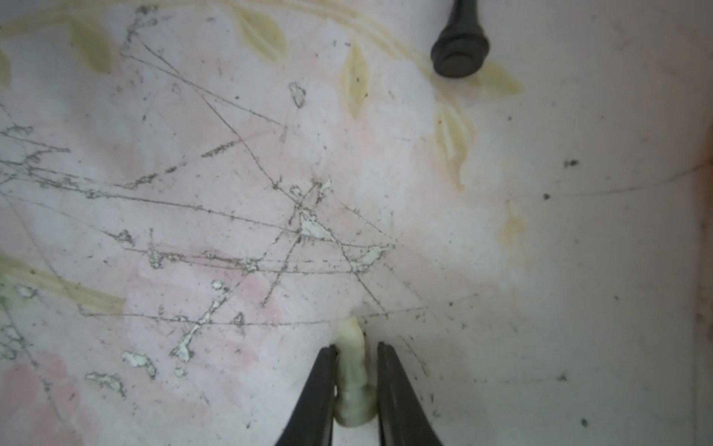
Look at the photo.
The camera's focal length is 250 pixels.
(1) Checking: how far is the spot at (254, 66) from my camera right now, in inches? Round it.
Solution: 4
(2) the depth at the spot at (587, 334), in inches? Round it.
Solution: 4
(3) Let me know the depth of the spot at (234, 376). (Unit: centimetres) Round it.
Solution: 11
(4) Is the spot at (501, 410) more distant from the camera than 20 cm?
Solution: no
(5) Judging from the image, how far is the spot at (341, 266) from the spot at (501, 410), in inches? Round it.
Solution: 3
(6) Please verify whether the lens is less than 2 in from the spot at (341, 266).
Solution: no
